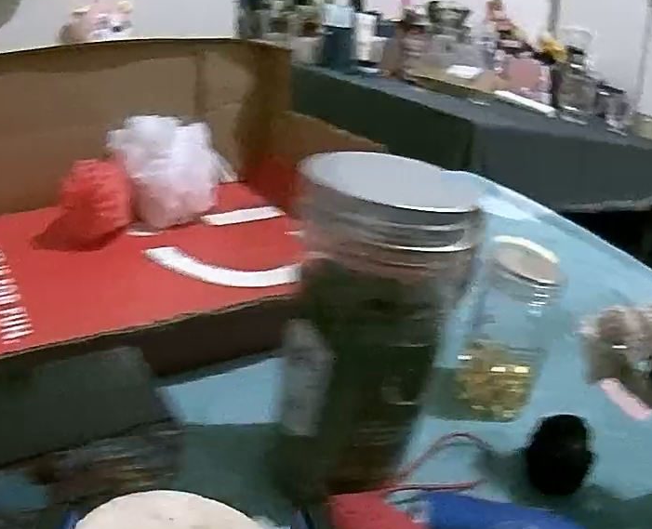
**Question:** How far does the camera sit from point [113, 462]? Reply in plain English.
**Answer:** Maybe 14.6 cm.

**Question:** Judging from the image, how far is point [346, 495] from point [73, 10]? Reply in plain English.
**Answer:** It comes to 120.9 cm.

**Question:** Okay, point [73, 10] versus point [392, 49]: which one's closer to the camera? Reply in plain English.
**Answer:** Point [73, 10] is in front.

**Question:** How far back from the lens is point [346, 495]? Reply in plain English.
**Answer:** I'd estimate 18.9 cm.

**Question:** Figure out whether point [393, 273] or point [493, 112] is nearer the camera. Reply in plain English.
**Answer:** Closer: point [393, 273]

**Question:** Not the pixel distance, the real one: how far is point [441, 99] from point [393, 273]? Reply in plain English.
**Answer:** It comes to 103.4 cm.

